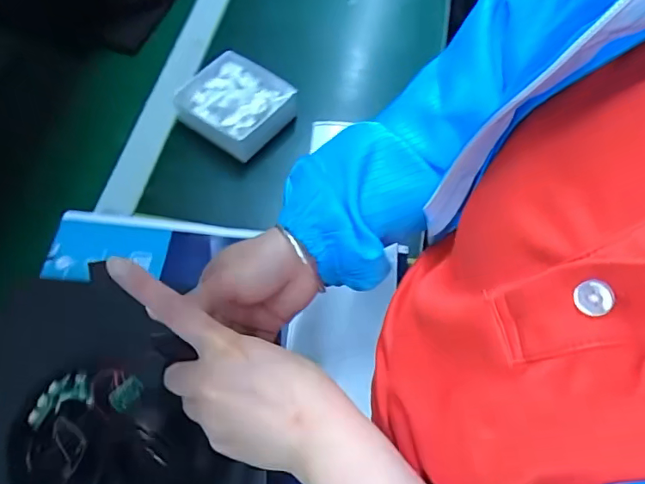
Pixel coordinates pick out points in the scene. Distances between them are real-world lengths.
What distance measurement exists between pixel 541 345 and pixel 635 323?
3.4cm

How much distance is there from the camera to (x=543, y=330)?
0.178m

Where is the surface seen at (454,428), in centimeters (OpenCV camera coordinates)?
(5.8, 8.2, 21.9)

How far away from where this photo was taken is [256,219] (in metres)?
0.568

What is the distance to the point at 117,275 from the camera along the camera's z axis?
0.258 m

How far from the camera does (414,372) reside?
0.258m

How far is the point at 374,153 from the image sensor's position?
1.023 ft

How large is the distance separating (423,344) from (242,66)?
1.320ft

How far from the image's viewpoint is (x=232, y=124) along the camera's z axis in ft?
1.679

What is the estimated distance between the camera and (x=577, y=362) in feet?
0.544

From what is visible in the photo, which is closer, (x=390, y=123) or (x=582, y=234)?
(x=582, y=234)

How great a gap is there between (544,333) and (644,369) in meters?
0.035

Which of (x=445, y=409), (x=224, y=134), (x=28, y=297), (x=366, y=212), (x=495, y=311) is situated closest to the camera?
(x=495, y=311)

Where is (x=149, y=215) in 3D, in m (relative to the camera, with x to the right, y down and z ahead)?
(-0.172, -0.026, 0.496)

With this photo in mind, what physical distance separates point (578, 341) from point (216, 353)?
170mm

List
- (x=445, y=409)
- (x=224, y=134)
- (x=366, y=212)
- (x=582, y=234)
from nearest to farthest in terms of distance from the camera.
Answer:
(x=582, y=234) → (x=445, y=409) → (x=366, y=212) → (x=224, y=134)

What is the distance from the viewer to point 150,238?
0.483 meters

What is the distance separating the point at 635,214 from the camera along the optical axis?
16.0 cm

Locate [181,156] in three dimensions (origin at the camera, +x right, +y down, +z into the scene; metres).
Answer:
(-0.147, -0.089, 0.518)

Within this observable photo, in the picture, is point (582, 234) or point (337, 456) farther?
point (337, 456)

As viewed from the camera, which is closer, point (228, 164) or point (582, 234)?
point (582, 234)

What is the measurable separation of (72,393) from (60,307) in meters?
0.111

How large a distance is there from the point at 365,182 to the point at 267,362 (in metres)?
0.126
